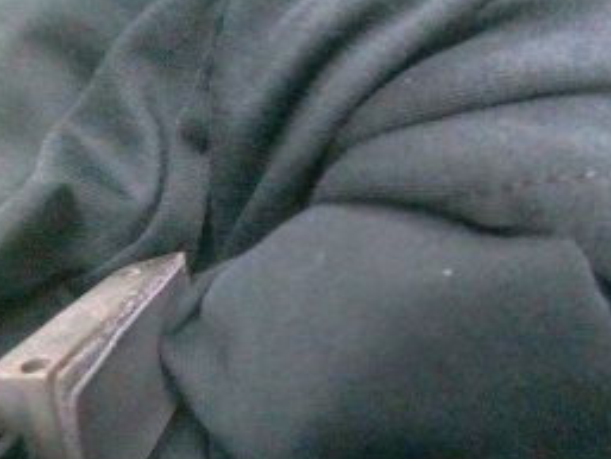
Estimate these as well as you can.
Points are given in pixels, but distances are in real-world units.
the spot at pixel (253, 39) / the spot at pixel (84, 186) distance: 1.7 inches.
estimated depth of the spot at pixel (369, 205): 3.1 inches.
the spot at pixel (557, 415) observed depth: 2.4 inches.
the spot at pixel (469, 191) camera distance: 2.7 inches.
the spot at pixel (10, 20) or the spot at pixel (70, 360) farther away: The spot at pixel (10, 20).
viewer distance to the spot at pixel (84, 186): 4.1 inches.
